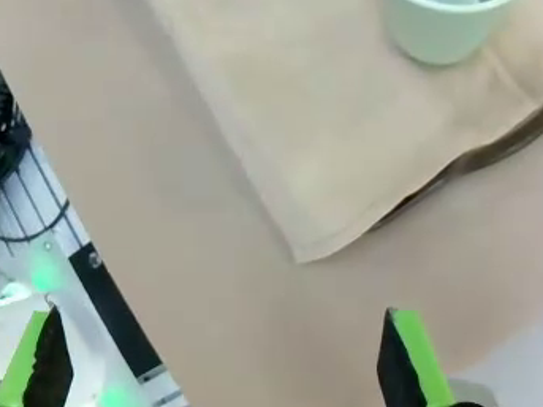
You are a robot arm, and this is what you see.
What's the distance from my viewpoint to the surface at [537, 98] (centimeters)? 34.4cm
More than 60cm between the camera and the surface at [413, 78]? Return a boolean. False
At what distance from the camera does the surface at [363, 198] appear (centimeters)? 36.9cm
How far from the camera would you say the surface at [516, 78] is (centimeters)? 34.8cm
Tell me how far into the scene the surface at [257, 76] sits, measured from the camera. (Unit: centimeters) 38.7cm
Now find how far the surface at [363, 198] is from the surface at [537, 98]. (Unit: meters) 0.133m
